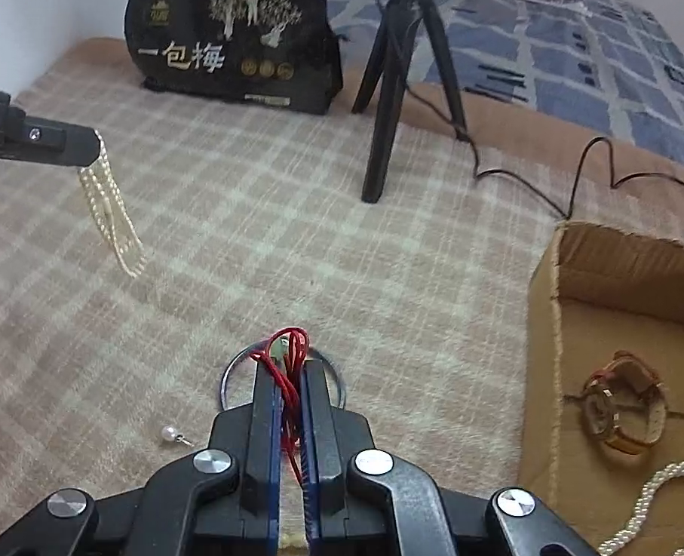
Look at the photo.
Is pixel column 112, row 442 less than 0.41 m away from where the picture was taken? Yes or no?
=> Yes
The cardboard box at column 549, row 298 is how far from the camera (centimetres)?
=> Depth: 23.5 cm.
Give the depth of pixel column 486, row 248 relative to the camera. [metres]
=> It's roughly 0.332 m from the lens.
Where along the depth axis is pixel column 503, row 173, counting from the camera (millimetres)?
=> Roughly 390 mm from the viewpoint.
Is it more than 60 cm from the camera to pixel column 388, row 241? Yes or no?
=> No
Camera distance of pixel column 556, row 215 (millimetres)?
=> Roughly 361 mm.
